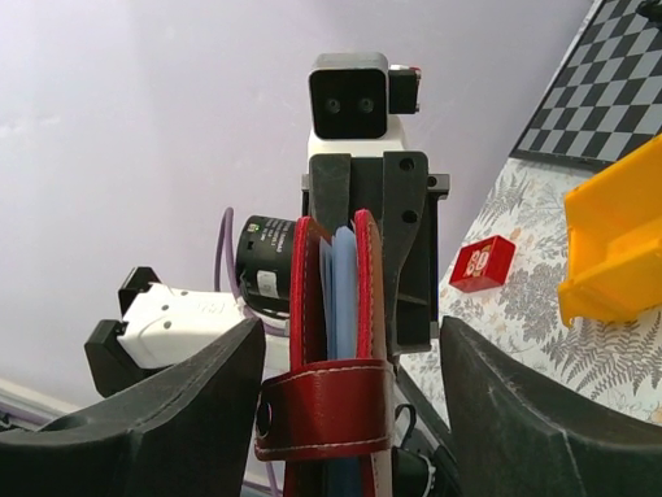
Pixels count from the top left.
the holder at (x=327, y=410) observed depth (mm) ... 118
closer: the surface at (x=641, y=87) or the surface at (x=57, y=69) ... surface at (x=641, y=87)
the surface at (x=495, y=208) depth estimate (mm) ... 818
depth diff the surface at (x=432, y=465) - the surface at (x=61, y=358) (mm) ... -216
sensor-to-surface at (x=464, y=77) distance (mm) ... 870
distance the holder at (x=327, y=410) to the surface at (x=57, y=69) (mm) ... 840
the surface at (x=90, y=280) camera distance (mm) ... 830
